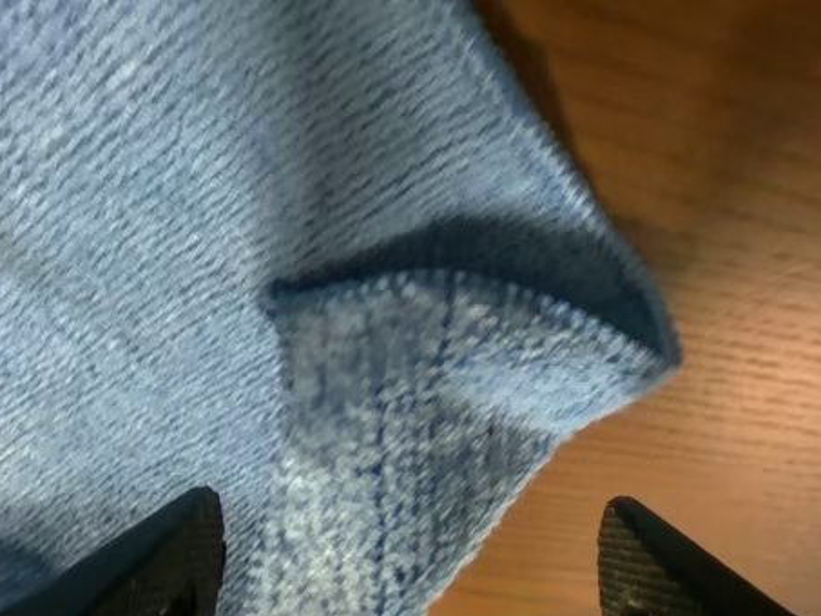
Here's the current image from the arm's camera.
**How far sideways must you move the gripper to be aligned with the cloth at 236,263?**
left by 2.9 cm

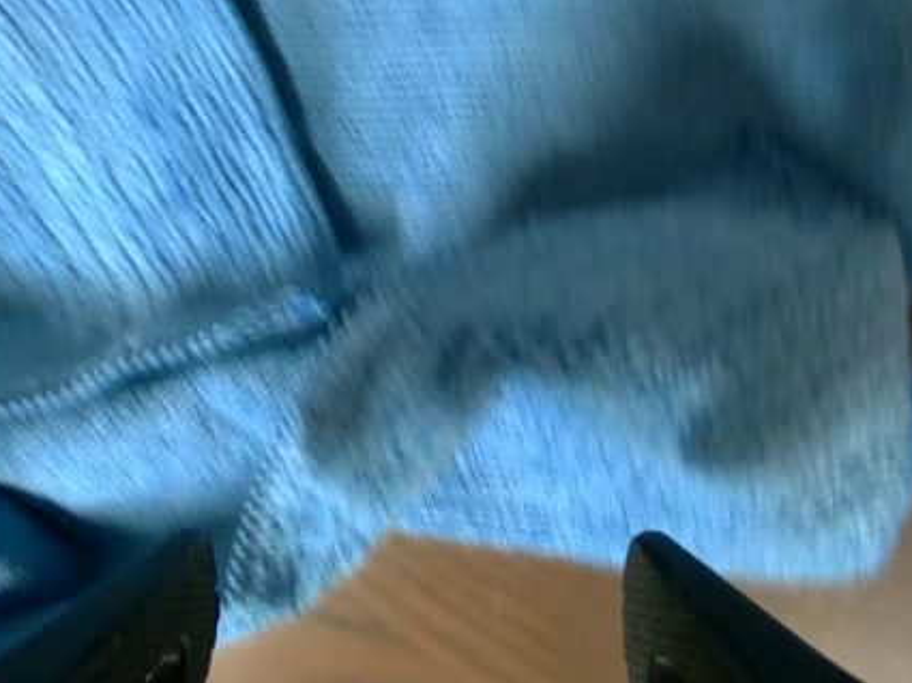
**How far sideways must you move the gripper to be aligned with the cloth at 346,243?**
left by 1.4 cm

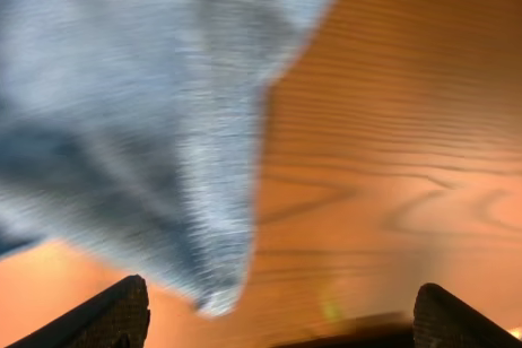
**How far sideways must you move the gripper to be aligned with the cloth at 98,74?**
left by 8.5 cm

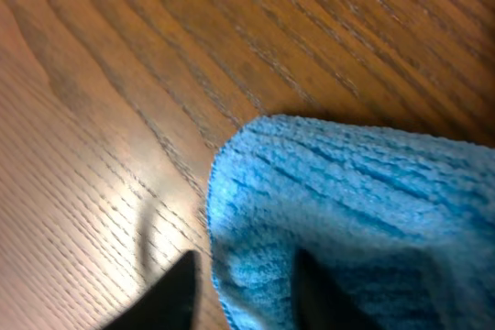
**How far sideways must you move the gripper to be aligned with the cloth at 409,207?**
right by 4.3 cm

